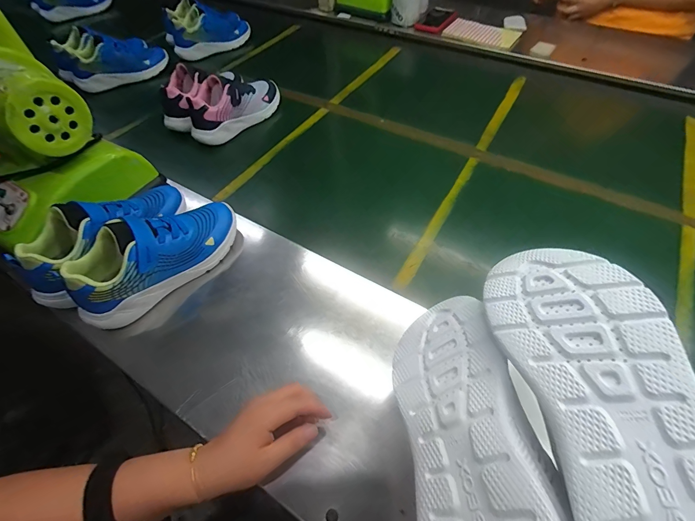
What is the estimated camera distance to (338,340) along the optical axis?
3.342 ft

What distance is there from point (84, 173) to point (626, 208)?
0.879 metres

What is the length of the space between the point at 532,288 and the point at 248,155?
0.701 metres

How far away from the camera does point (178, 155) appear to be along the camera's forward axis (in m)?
0.759

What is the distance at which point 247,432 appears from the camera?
309 mm

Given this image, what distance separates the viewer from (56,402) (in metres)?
0.807

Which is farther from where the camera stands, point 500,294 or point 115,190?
point 115,190

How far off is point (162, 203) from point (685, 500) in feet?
1.950

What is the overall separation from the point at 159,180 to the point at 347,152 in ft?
2.553

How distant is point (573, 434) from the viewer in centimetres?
18.3

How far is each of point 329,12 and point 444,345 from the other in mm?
1093

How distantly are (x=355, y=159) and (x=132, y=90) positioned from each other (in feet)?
2.295

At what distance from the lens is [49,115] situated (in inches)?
17.37

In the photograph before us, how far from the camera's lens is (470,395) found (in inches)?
9.26

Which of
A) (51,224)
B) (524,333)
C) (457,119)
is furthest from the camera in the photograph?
(457,119)

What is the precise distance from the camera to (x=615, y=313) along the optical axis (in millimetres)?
208

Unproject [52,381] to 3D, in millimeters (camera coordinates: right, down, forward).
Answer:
(-725, 297, 832)

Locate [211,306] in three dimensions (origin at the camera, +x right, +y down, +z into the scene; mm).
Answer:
(-386, 129, 958)

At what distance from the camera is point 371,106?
1.066m

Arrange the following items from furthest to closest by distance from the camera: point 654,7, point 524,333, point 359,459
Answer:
point 654,7 > point 359,459 > point 524,333

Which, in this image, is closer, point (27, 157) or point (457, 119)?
point (27, 157)

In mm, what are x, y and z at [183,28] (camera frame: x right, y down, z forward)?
(-430, -609, 887)

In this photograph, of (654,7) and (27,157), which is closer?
(27,157)
